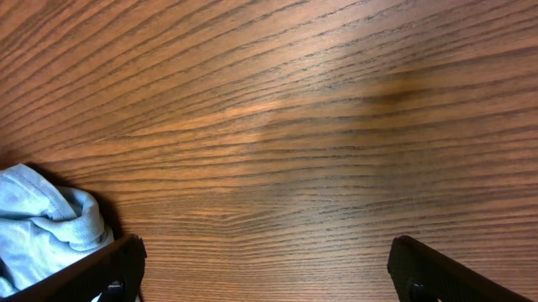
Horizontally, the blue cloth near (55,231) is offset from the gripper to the left.
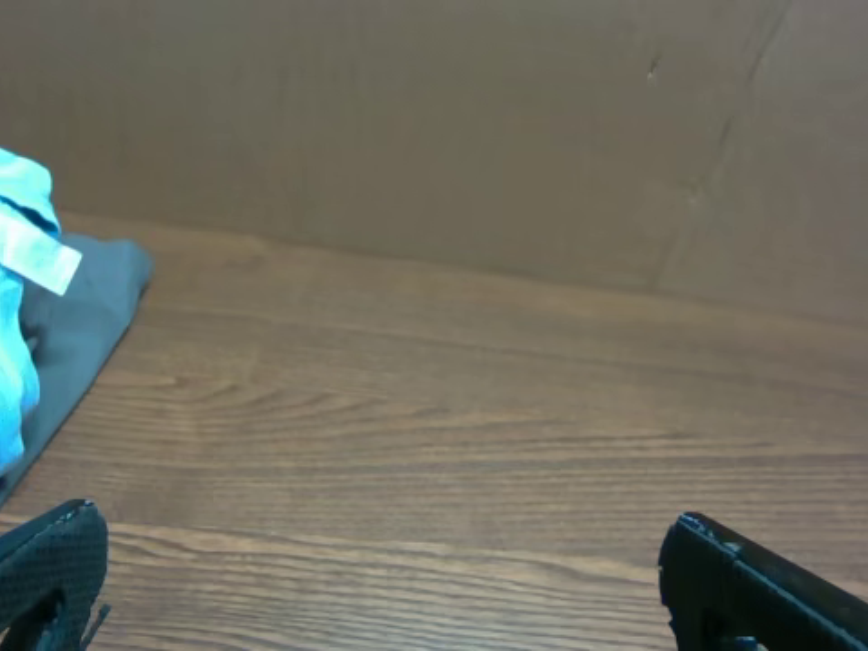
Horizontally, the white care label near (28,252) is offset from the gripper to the left.
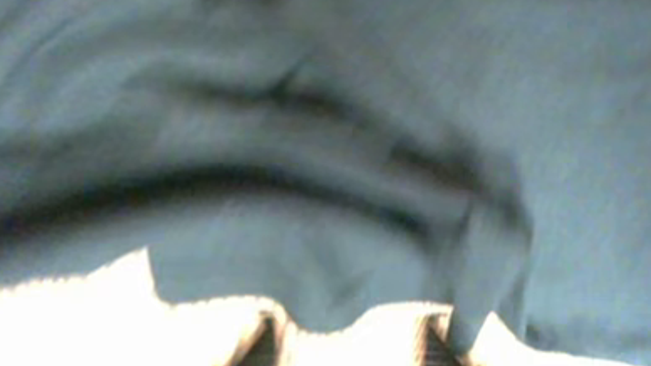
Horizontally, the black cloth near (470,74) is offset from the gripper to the right.
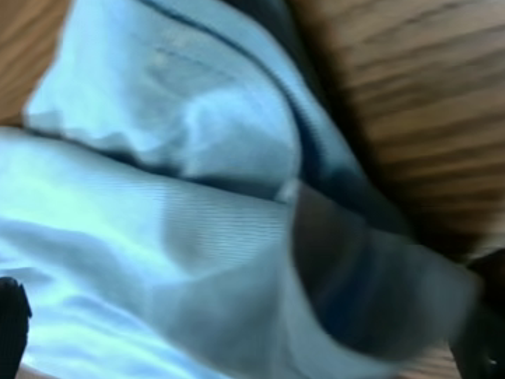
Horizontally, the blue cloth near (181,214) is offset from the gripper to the left.
